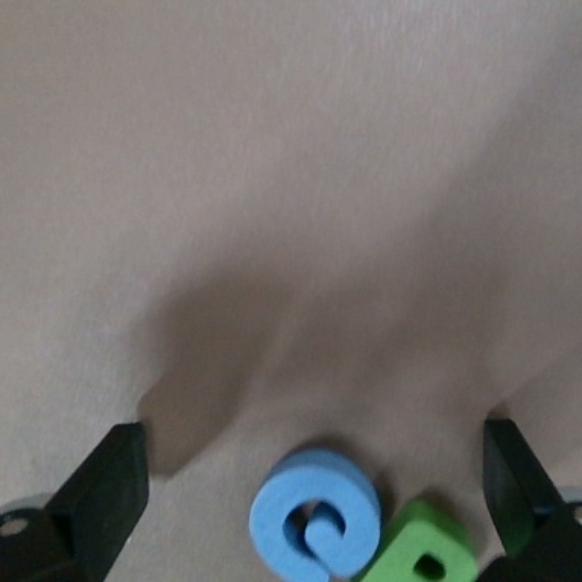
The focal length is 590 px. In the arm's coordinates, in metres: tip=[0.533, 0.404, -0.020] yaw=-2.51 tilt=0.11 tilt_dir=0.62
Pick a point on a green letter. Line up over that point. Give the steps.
Green letter: at (421, 549)
Where the gripper would land: (314, 433)
Gap right in the image: about 0.030 m
Gap up in the image: about -0.020 m
Image right, in the arm's axes = (cos(yaw), sin(yaw)) = (cos(-2.51), sin(-2.51)) = (-0.807, -0.590)
Image up, in the arm's axes = (-sin(yaw), cos(yaw)) = (0.590, -0.807)
Move = gap right * image right + gap up * image up = 0.030 * (-0.807, -0.590) + (-0.020) * (0.590, -0.807) = (-0.036, -0.002) m
New position = tip + move = (0.533, 0.404) + (-0.036, -0.002) = (0.497, 0.402) m
Distance to move = sqrt((-0.036)^2 + (-0.002)^2) = 0.036 m
Lined up before moving (within 0.02 m)? 0.036 >= 0.02, so no
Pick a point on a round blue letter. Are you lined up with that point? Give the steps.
Round blue letter: at (318, 521)
Where the gripper would land: (314, 433)
Gap right in the image: about 0.005 m
Gap up in the image: about -0.011 m
Image right, in the arm's axes = (cos(yaw), sin(yaw)) = (cos(-2.51), sin(-2.51)) = (-0.807, -0.590)
Image up, in the arm's axes = (-sin(yaw), cos(yaw)) = (0.590, -0.807)
Move = gap right * image right + gap up * image up = 0.005 * (-0.807, -0.590) + (-0.011) * (0.590, -0.807) = (-0.011, 0.006) m
New position = tip + move = (0.533, 0.404) + (-0.011, 0.006) = (0.522, 0.410) m
Distance to move = sqrt((-0.011)^2 + 0.006^2) = 0.013 m
Lined up (within 0.02 m)? 0.013 < 0.02, so yes
